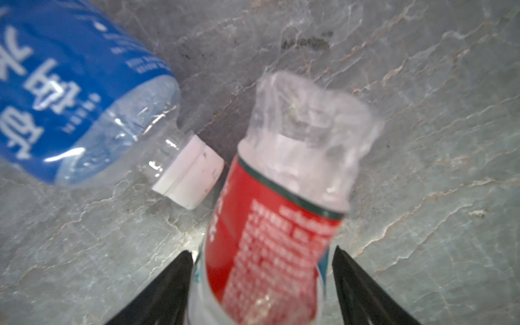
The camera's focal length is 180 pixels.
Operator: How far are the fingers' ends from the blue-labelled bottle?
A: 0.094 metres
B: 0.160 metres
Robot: A
